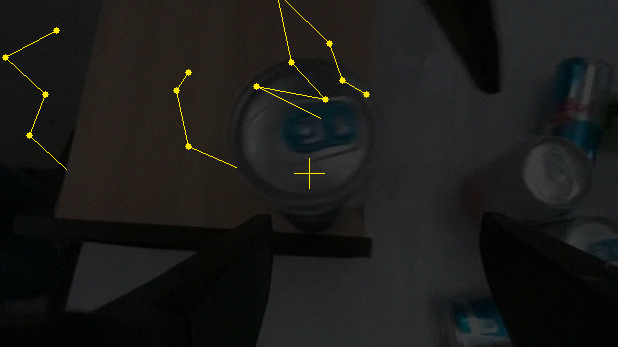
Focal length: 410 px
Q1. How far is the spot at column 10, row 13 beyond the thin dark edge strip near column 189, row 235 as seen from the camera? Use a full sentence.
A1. Seen from the camera, the spot at column 10, row 13 lies further off than the thin dark edge strip near column 189, row 235 by about 117.1 cm.

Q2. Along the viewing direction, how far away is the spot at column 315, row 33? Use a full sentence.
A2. The z-distance from the camera to the spot at column 315, row 33 is 28.8 cm.

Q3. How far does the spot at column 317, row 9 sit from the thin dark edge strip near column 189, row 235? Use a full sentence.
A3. Between the thin dark edge strip near column 189, row 235 and the spot at column 317, row 9, the distance is 18.0 cm.

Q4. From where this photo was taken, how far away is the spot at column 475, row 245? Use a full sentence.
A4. Seen from the camera, the spot at column 475, row 245 lies at a depth of 39.2 cm.

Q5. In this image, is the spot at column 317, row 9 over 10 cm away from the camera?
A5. yes

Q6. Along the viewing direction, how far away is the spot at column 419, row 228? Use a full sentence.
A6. In this image, the depth of the spot at column 419, row 228 is roughly 40.0 cm.

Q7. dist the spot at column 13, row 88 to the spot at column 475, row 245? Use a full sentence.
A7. The distance of the spot at column 13, row 88 from the spot at column 475, row 245 is about 148.7 cm.

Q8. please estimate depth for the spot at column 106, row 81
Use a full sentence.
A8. The distance between the lens and the spot at column 106, row 81 is 28.9 cm.

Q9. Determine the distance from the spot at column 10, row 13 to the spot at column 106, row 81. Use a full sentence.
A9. Measured in 3D, the distance from the spot at column 10, row 13 to the spot at column 106, row 81 is 147.1 cm.

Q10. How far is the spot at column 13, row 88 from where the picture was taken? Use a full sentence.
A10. The camera depth at the spot at column 13, row 88 is 133.9 cm.

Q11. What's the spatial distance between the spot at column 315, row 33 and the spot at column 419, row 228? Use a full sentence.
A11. The spot at column 315, row 33 and the spot at column 419, row 228 are 21.8 cm apart.

